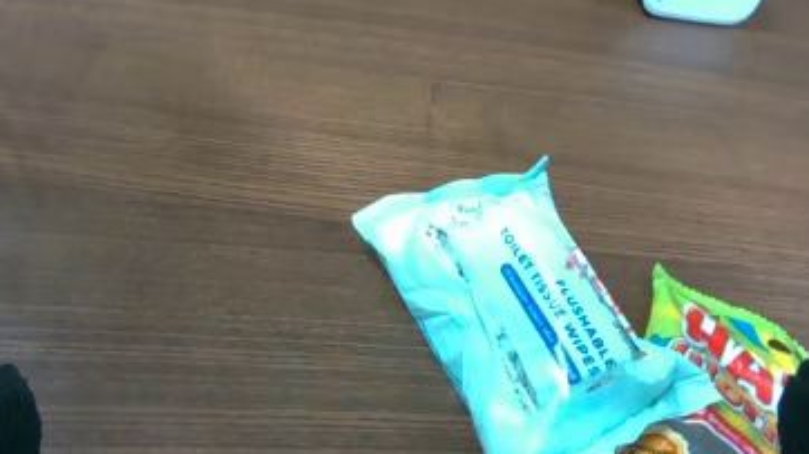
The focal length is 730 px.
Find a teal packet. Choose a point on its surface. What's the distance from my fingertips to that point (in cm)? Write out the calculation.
Where the fingertips would meet: at (407, 404), depth: about 9.5 cm
Teal packet: at (568, 383), depth: about 22.0 cm
Ahead = object depth - fingertip depth = 22.0 - 9.5 = 12.5 cm
Right of the fingertips: about 4.8 cm
Down from the fingertips: about 3.8 cm
Distance = sqrt(ahead^2 + right^2 + down^2) = sqrt(12.5^2 + 4.8^2 + 3.8^2) = 13.9 cm
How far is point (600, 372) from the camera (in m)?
0.22
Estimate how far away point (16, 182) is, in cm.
28.2
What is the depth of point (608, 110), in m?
0.40
